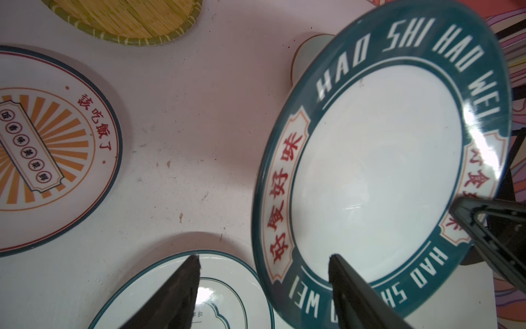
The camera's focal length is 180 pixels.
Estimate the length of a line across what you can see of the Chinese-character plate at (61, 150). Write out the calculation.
Actual size ≈ 15.9 cm
Edge pixels: (61, 62), (61, 233)
Apparent size = 233 - 62 = 171 px
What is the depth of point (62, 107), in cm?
19.1
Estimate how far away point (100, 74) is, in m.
0.21
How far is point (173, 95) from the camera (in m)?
0.24
